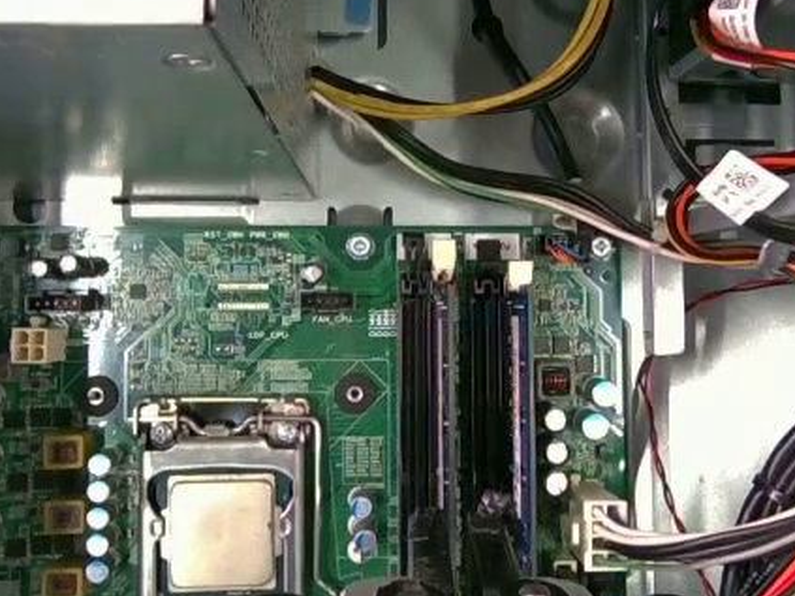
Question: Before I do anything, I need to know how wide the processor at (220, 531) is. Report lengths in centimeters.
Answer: 3.0 cm.

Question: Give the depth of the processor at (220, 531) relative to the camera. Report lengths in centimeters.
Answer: 20.9 cm.

